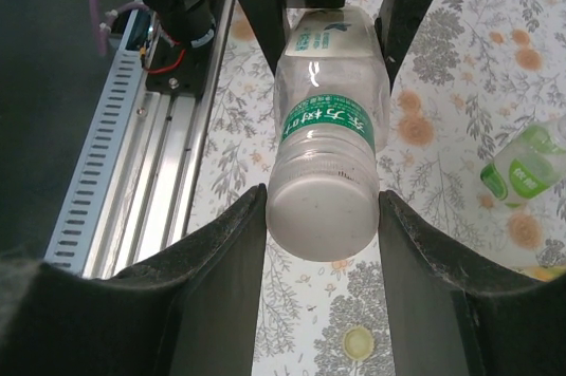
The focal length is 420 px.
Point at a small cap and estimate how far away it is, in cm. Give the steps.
Pixel: (358, 341)
Endpoints: (343, 343), (373, 343)
Size in pixels = 373 − 343 = 30 px
True size ≈ 3.1 cm
Distance = focal length × true size ÷ size in pixels = 420 × 3.1 ÷ 30 = 43.4 cm
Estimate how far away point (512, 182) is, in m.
0.43
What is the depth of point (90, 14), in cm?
55.9
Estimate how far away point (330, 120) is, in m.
0.16
